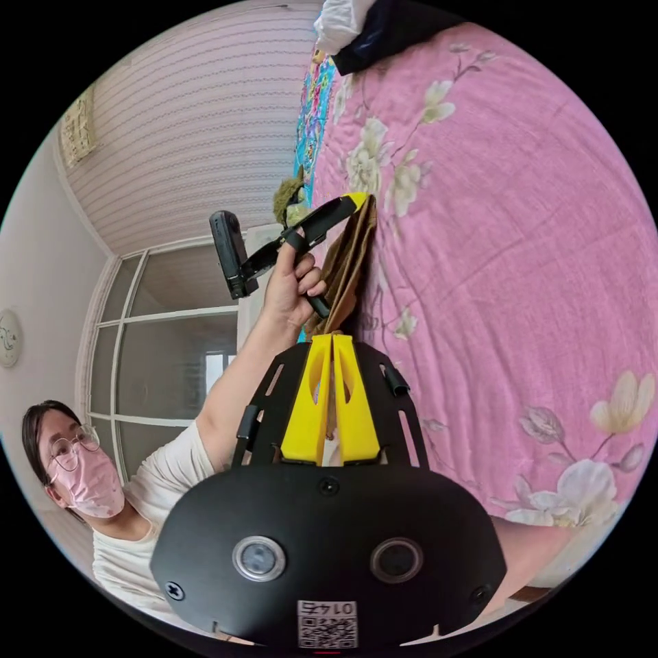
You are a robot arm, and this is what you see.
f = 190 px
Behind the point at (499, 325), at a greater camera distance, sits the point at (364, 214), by 15.3cm.
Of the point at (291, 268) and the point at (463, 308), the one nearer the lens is the point at (463, 308).
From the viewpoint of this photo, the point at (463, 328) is 13.5cm away.
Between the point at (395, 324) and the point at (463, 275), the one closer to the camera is the point at (463, 275).
